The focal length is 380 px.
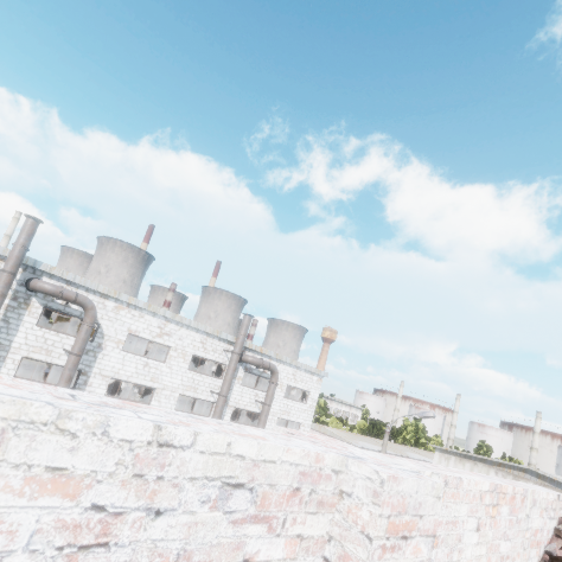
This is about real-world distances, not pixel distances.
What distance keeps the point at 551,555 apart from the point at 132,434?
487 cm

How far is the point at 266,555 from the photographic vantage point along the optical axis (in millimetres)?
1412

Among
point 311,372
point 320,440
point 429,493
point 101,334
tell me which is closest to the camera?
point 429,493

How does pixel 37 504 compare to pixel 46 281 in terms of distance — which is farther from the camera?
pixel 46 281

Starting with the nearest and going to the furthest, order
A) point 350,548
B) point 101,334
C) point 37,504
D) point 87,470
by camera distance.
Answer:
point 37,504, point 87,470, point 350,548, point 101,334

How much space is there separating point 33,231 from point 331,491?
61.2ft

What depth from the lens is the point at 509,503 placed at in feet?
10.9

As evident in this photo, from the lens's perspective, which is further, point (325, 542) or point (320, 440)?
point (320, 440)

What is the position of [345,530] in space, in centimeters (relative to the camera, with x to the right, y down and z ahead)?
(27, 108, 163)

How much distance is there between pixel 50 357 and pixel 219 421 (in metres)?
19.8

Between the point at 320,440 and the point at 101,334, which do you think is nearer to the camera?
the point at 320,440

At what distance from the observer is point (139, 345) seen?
62231mm

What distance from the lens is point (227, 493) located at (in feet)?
4.21

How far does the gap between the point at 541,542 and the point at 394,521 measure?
11.7 feet

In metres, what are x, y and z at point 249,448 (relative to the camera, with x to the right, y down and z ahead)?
(-0.12, 0.61, 1.35)

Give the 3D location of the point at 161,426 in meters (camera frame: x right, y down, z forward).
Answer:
(-0.37, 0.45, 1.11)

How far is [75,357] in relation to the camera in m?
17.3

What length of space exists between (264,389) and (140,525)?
117 feet

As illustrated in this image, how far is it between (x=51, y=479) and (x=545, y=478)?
43736 mm

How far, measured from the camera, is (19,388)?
0.97 metres

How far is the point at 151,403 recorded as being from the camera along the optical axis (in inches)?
842

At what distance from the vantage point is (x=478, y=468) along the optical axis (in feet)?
123

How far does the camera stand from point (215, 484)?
125 centimetres
